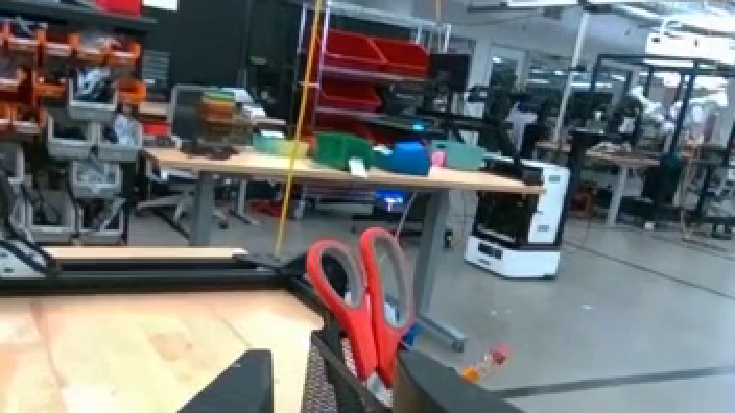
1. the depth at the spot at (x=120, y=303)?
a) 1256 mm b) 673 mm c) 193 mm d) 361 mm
b) 673 mm
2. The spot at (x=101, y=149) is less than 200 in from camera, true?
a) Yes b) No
a) Yes
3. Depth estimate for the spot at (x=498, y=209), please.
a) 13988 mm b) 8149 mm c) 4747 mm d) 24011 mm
c) 4747 mm
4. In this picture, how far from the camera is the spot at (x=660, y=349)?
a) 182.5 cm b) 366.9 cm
b) 366.9 cm
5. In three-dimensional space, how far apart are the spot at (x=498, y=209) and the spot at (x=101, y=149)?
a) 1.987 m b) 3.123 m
b) 3.123 m
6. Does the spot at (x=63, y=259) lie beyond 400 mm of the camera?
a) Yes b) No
a) Yes
